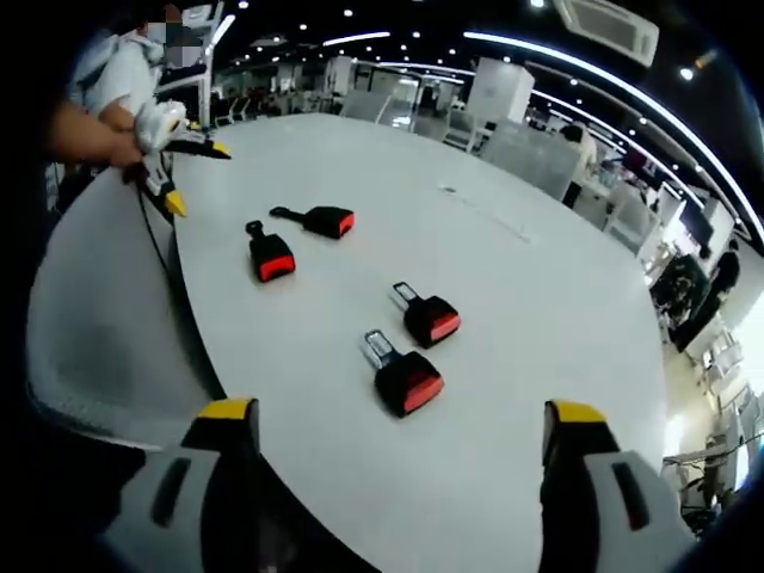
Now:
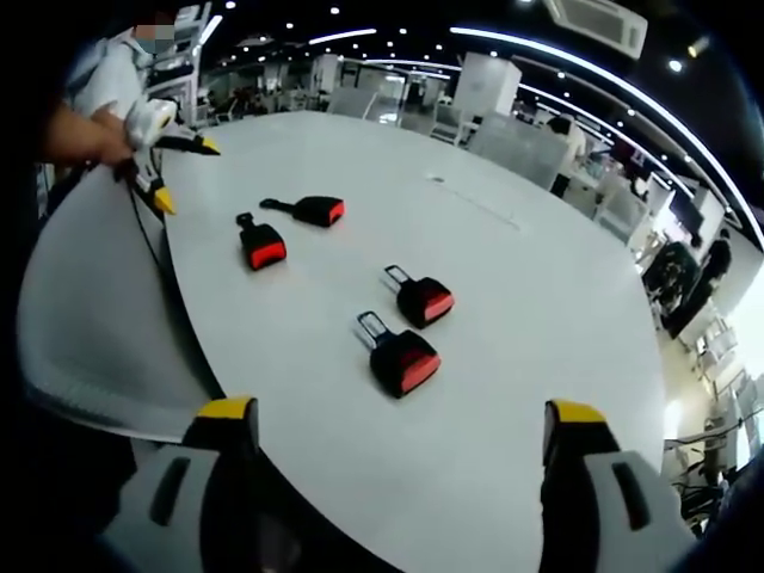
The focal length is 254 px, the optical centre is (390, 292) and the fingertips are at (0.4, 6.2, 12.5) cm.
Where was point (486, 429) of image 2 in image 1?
[486, 449]
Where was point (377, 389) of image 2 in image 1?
[381, 408]
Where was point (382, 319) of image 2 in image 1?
[389, 338]
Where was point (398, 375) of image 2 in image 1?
[402, 395]
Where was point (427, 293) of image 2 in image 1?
[434, 312]
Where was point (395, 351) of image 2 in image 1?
[400, 372]
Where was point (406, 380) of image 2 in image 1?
[409, 400]
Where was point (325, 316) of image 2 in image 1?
[332, 332]
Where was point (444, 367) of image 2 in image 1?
[447, 388]
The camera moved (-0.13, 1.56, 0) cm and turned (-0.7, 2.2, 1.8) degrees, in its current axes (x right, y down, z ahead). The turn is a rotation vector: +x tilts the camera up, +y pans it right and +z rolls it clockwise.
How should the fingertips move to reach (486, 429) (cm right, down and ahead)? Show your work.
Same point in image 1: (486, 449)
Lens distortion: too large to triangulate
Estimated depth ~ 19.5 cm
Right of the camera ~ 8.7 cm
Down from the camera ~ 12.4 cm
Offset = (right, down, depth) - fingertips = (8.7, 12.4, 19.5) - (0.4, 6.2, 12.5) = (8.3, 6.2, 7.0) cm
Between the fingers? no
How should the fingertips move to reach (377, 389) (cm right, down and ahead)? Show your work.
Same point in image 1: (381, 408)
Lens distortion: too large to triangulate
Estimated depth ~ 20.9 cm
Right of the camera ~ -1.1 cm
Down from the camera ~ 8.4 cm
Offset = (right, down, depth) - fingertips = (-1.1, 8.4, 20.9) - (0.4, 6.2, 12.5) = (-1.5, 2.2, 8.4) cm
Between the fingers? no
